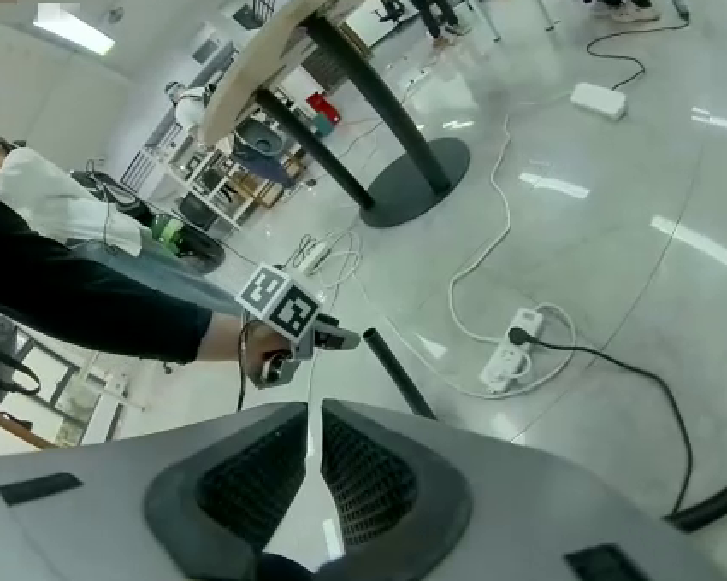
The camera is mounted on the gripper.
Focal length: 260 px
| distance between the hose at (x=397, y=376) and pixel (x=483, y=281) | 33.7 cm |
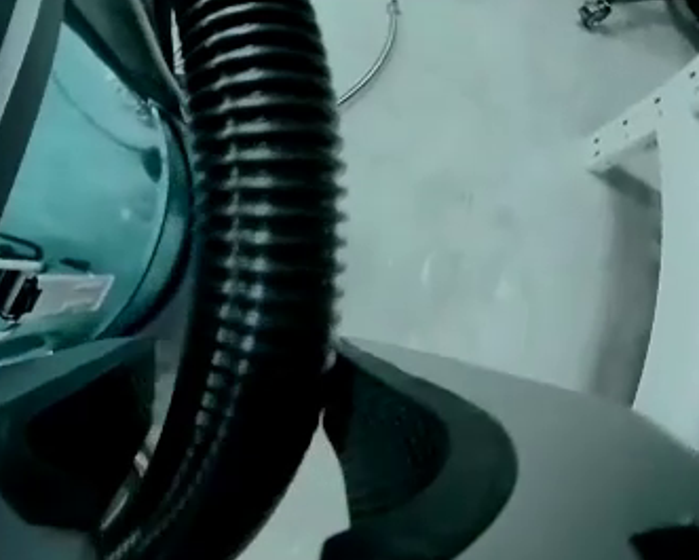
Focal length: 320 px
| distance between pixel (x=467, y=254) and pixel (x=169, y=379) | 39.4 cm |
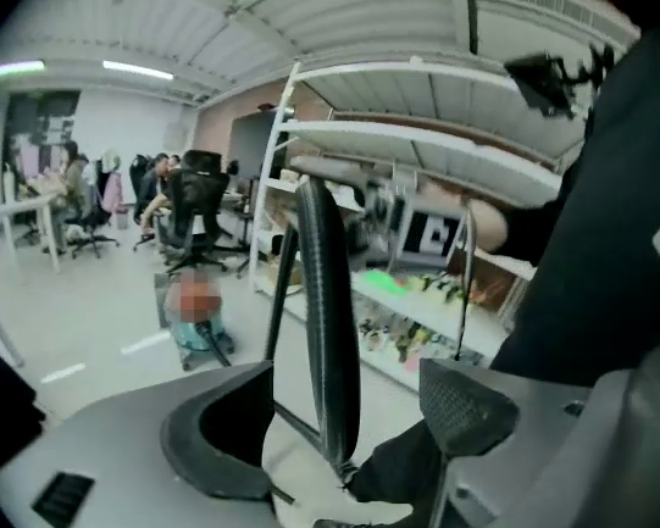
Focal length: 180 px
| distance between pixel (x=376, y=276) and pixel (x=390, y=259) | 91.4 cm |
